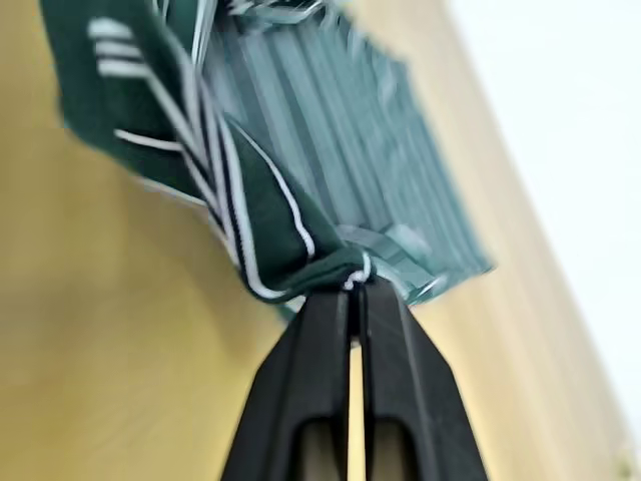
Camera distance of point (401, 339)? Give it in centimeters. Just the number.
6.5

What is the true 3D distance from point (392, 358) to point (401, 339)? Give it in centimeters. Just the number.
0.5

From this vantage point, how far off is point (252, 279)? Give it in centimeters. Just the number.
9.6

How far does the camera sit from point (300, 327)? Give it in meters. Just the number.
0.069

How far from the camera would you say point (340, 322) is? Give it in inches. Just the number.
2.7

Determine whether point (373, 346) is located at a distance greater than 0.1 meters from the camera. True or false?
False

